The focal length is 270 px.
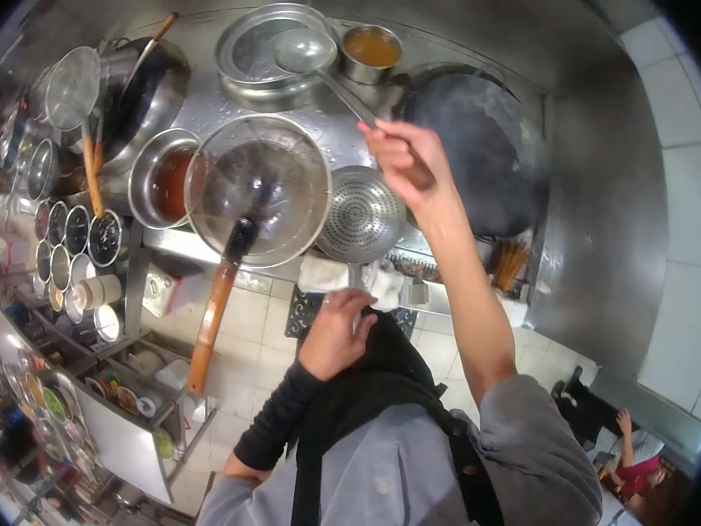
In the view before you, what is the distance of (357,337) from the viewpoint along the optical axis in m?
0.378

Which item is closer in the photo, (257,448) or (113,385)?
(257,448)

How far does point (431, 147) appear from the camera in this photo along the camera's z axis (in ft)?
0.920

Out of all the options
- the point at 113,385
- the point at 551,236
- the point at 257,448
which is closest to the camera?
the point at 257,448

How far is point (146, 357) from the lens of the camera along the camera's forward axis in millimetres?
1184

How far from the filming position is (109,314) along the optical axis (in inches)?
22.63

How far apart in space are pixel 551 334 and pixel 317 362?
2.783 ft

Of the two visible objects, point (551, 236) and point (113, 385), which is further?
point (113, 385)

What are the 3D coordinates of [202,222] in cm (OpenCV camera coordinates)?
(-30.7, -8.5, 49.6)

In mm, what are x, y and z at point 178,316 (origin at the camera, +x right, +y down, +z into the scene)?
(-1071, 327, 1406)

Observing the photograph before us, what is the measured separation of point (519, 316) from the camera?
0.749 metres

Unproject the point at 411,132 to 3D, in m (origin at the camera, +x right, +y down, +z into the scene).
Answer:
(0.074, -0.154, 0.288)

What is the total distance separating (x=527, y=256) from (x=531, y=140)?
397 mm

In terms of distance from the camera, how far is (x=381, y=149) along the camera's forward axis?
295mm

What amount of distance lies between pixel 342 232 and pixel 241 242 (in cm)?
28.3

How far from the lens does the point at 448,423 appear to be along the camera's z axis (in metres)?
0.269

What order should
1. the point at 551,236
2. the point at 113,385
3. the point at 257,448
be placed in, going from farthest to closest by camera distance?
the point at 113,385 → the point at 551,236 → the point at 257,448

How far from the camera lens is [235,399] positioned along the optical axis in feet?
5.002

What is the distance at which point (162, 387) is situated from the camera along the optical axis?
1062 millimetres

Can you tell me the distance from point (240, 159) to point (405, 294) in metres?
0.516

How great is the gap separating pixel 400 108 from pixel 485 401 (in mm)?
641

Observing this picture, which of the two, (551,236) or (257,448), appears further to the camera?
(551,236)

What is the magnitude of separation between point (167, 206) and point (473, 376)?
878mm
